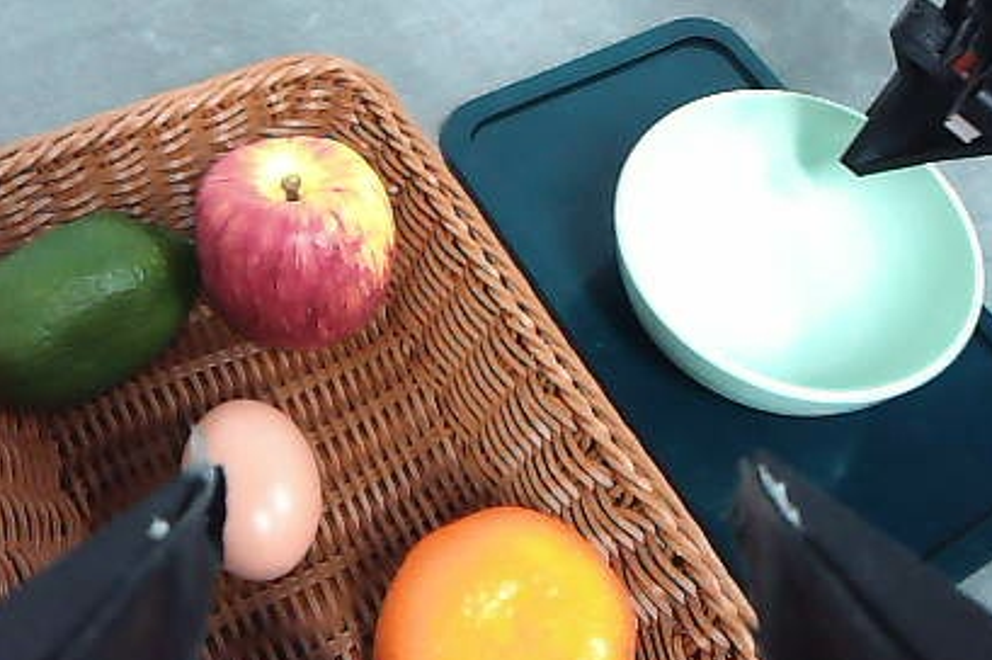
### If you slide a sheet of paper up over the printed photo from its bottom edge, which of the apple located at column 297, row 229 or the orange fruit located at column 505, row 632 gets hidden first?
The orange fruit.

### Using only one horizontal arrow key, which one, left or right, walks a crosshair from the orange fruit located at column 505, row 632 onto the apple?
Left.

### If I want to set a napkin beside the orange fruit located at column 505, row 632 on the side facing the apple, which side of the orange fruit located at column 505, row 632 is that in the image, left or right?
Left.

